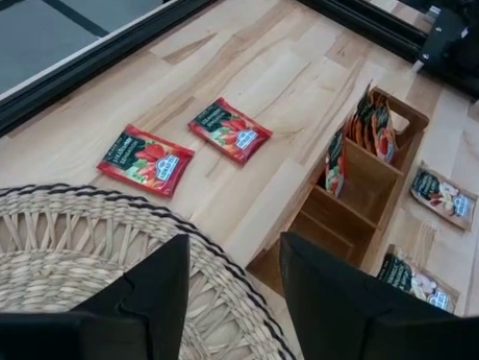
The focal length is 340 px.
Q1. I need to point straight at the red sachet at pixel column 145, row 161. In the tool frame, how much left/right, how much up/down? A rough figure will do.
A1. left 7 centimeters, down 3 centimeters

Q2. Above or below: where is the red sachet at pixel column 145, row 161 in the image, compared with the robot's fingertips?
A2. above

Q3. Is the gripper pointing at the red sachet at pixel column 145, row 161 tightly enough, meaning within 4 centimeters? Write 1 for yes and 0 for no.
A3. 0

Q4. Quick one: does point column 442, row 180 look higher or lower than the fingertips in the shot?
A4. higher

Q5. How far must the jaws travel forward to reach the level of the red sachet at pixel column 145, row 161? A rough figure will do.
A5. 22 centimeters

